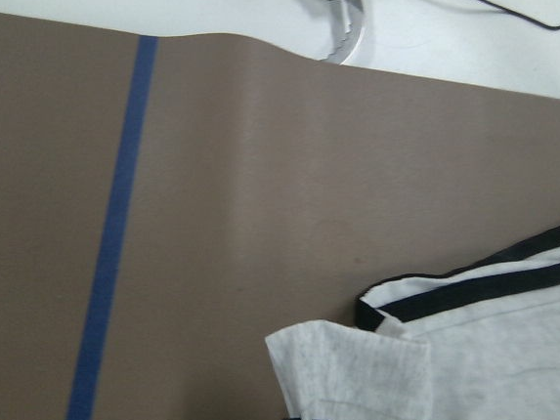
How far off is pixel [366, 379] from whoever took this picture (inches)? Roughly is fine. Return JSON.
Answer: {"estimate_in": 7}
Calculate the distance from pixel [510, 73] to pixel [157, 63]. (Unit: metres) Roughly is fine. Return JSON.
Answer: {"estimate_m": 0.35}
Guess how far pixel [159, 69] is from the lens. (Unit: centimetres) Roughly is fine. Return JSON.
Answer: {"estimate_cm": 24}
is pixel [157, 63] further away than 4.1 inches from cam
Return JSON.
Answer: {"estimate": true}
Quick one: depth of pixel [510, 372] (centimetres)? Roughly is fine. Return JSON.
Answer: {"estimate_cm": 23}
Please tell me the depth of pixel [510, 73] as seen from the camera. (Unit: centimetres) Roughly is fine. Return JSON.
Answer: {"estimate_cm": 44}
